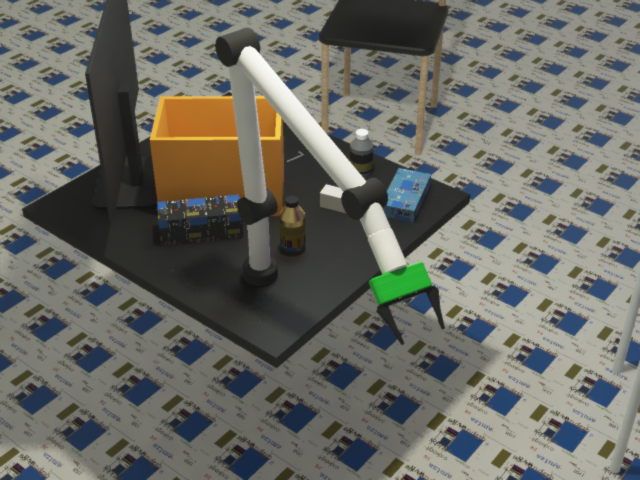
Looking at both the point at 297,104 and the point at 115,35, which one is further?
the point at 115,35

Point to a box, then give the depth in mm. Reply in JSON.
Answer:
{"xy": [406, 194], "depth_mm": 2377}

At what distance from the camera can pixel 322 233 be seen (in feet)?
7.59

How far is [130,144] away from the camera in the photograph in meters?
2.38

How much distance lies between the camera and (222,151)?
225.2cm

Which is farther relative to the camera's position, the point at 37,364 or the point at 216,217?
the point at 37,364

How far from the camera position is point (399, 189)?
2394 mm

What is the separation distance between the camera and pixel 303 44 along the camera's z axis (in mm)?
4569

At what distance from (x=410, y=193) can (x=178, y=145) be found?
0.58 metres

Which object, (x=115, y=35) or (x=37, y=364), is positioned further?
(x=37, y=364)

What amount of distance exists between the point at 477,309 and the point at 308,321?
116.6 cm

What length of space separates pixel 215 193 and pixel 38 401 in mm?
935

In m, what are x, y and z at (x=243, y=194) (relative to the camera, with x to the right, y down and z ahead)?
(-0.184, -0.109, 2.328)

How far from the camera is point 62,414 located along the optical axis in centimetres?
276.1

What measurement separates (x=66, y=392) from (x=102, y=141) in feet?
3.40

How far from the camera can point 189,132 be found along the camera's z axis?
2.44 meters

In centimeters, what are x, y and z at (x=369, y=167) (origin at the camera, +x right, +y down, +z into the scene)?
(12.7, -18.6, 248.2)

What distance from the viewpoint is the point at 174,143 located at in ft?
7.34

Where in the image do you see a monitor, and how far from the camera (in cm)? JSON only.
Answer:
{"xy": [117, 116], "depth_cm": 227.9}
